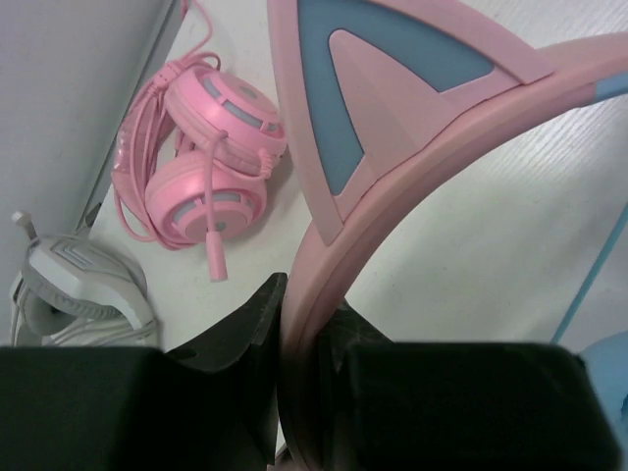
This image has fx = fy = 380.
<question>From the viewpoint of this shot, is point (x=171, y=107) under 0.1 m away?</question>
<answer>no</answer>
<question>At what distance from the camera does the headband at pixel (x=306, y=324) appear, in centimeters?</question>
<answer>9.6</answer>
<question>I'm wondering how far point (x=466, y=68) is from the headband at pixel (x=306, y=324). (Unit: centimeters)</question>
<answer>6.9</answer>
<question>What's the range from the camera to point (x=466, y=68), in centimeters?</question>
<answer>8.2</answer>
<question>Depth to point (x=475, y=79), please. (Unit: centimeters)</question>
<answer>8.3</answer>
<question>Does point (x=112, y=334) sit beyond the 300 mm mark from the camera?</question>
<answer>yes</answer>
